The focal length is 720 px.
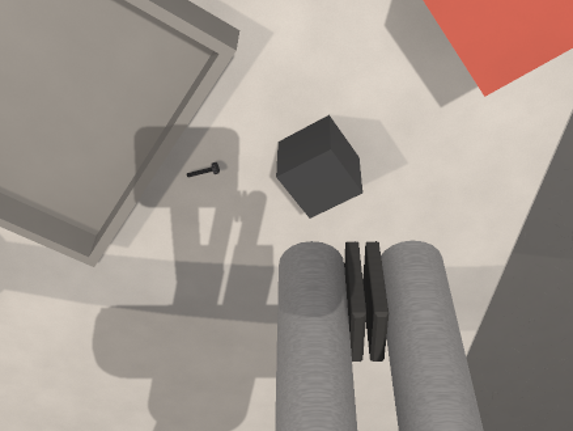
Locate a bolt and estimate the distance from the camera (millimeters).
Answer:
(212, 168), 428 millimeters

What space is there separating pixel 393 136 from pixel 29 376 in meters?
0.345

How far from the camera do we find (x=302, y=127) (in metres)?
0.415

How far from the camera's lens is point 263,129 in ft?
1.367

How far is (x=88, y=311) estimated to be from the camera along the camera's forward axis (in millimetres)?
518

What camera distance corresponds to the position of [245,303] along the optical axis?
1.671 ft

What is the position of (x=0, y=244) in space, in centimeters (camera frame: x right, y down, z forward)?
(-18.9, 1.9, 47.9)

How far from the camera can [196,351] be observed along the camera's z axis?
544 mm

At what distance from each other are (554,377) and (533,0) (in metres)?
1.556

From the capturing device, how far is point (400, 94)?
400mm

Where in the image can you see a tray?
(26, 62)

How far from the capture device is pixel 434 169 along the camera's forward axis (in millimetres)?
432

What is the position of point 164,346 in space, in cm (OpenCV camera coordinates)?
(-9.1, 9.7, 54.1)

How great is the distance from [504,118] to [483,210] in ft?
0.221

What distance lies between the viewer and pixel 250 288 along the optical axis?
1.641ft
